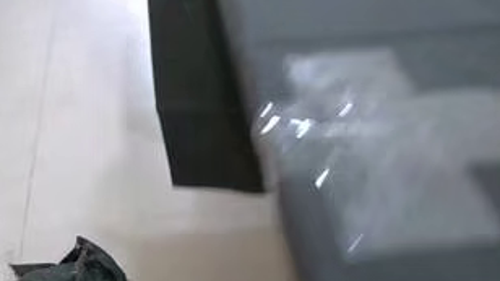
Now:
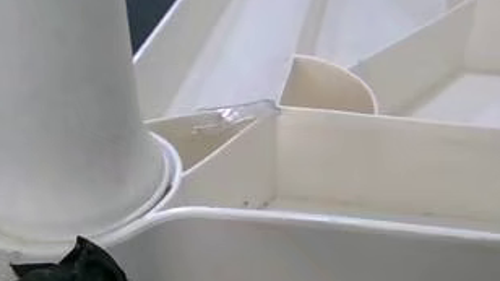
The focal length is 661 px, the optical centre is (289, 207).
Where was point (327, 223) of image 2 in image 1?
out of view
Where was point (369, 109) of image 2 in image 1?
out of view
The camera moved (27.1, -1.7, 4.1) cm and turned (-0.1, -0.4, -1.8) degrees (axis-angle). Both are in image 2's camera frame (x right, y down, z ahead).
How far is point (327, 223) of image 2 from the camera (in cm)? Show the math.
Match in image 1: out of view, so can't triangulate
Estimated depth ≈ 15.1 cm
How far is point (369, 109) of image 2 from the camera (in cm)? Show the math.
Match in image 1: out of view, so can't triangulate
Estimated depth ≈ 21.8 cm
